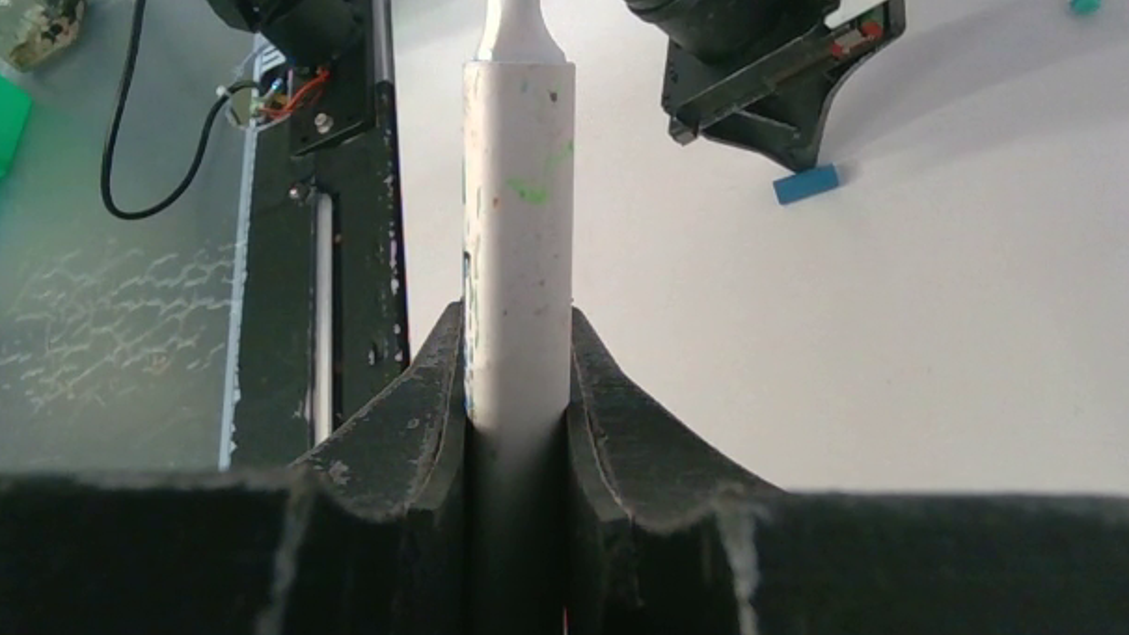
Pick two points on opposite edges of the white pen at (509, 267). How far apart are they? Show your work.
Real size ≈ 1.2 cm
Endpoints: (464, 267), (571, 267)
Size in pixels = 571 - 464 = 107 px
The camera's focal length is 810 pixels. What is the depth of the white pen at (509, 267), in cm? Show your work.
Depth = focal length × real size / size in pixels = 810 × 1.2 / 107 = 9.1 cm
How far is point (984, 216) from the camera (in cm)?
35.6
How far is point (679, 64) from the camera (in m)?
0.347
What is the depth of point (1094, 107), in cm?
35.8
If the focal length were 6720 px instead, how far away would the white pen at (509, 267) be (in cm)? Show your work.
Depth = focal length × real size / size in pixels = 6720 × 1.2 / 107 = 75.4 cm
